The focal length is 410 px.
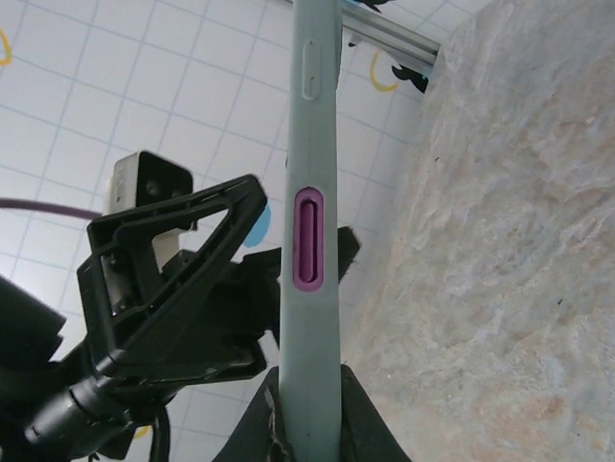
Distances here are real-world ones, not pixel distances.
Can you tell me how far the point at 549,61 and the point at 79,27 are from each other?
0.64m

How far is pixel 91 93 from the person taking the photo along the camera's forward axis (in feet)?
2.06

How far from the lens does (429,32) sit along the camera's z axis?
2.233 feet

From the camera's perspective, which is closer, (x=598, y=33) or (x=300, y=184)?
(x=300, y=184)

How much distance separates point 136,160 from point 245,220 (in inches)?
4.53

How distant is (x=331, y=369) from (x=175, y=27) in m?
0.70

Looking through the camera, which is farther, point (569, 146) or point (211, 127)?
point (211, 127)

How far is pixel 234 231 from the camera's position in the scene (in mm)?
152

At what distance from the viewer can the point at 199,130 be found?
66.5 cm

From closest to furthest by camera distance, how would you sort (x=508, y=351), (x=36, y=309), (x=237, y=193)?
1. (x=237, y=193)
2. (x=36, y=309)
3. (x=508, y=351)

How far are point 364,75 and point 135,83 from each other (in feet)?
1.24

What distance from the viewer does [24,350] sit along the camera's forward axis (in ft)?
0.69

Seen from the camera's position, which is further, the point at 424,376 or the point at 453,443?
the point at 424,376

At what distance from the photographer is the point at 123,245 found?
6.68 inches

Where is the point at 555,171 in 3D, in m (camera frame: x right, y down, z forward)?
(0.206, -0.049, 0.343)

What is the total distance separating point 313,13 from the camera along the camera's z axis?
0.10m

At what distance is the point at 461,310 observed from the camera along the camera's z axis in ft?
1.32

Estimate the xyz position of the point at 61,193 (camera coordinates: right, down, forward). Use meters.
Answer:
(-0.381, -0.058, 0.628)

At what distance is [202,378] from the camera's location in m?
0.20

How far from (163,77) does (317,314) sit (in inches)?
26.30

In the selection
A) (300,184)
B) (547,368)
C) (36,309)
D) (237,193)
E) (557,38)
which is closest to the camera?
(300,184)

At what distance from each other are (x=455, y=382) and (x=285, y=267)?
353mm

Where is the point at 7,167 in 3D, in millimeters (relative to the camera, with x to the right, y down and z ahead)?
(-452, -96, 610)
